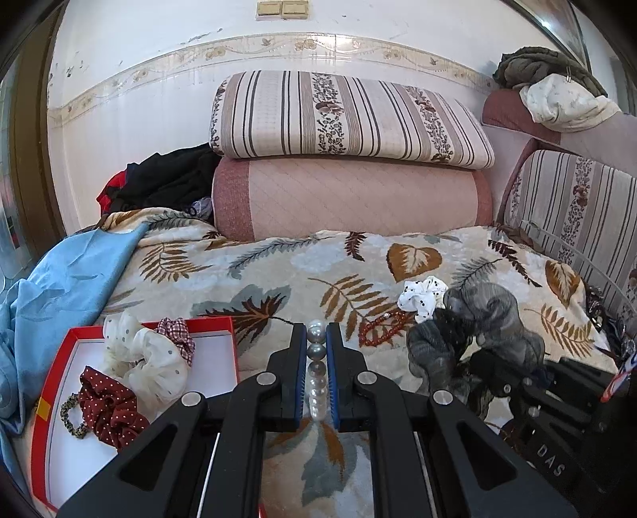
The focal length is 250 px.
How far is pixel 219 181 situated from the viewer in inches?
21.17

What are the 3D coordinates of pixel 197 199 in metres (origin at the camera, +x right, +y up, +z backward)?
(-0.315, 0.178, -0.574)

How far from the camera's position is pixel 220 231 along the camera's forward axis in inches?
22.16

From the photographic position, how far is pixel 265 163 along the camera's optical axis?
516 millimetres

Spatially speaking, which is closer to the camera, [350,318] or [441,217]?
[350,318]

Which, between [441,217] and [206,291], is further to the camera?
[441,217]

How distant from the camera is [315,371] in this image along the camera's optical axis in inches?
4.45

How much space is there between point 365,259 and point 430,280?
14.5 cm

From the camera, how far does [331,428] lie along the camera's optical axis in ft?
0.633

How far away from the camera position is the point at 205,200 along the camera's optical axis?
57.5 centimetres

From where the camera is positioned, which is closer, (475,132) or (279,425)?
(279,425)

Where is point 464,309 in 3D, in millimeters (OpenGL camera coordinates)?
(100, -29, -143)

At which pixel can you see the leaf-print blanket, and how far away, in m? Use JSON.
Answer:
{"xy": [278, 279], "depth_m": 0.393}

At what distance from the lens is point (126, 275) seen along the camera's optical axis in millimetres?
367

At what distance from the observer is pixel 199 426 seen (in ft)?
0.176

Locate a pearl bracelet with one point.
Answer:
[317,383]

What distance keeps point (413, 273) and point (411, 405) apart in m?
0.370

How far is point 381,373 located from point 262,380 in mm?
210

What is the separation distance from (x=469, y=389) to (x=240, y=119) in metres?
0.567

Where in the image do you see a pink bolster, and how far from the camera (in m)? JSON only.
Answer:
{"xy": [350, 199], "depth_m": 0.548}
